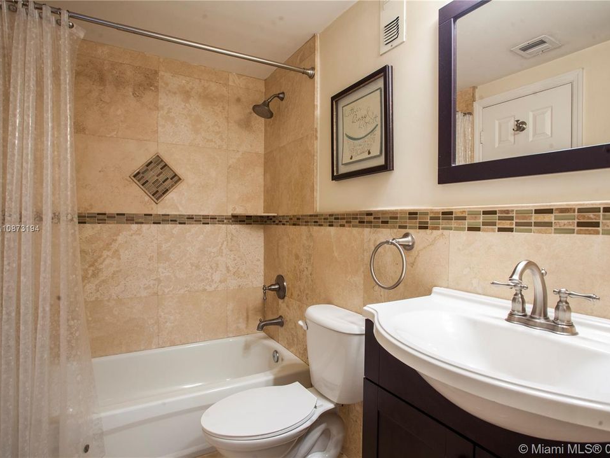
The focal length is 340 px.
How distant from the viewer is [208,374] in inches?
93.2

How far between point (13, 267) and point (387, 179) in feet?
5.04

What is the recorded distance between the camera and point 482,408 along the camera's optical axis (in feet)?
1.94

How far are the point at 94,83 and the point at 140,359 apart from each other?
5.71 ft

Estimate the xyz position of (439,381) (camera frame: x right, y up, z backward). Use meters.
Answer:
(0.27, -0.30, -0.66)

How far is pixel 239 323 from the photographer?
2.54 metres

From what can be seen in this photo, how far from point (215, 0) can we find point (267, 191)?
1.25 metres

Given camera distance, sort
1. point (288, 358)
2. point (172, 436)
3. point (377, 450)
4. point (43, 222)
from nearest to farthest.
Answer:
point (377, 450) → point (43, 222) → point (172, 436) → point (288, 358)

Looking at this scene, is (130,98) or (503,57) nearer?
(503,57)

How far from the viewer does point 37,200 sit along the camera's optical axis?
1.41 m

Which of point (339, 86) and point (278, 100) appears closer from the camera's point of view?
point (339, 86)

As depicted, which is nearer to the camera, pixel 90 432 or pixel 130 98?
pixel 90 432

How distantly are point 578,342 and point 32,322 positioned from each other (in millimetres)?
1792

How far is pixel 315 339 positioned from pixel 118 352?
1.43 m

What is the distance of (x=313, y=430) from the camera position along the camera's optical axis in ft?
5.16

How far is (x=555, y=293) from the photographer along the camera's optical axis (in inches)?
32.3

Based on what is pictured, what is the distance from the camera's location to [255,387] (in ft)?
5.88

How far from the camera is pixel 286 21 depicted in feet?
5.97

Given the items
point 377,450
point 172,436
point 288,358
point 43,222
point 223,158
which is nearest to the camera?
point 377,450

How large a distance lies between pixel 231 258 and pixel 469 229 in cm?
181

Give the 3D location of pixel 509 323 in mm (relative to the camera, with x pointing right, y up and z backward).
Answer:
(515, -237, -839)

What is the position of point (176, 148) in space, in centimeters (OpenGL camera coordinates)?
(-87, 55, -233)

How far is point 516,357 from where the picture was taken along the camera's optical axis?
79cm
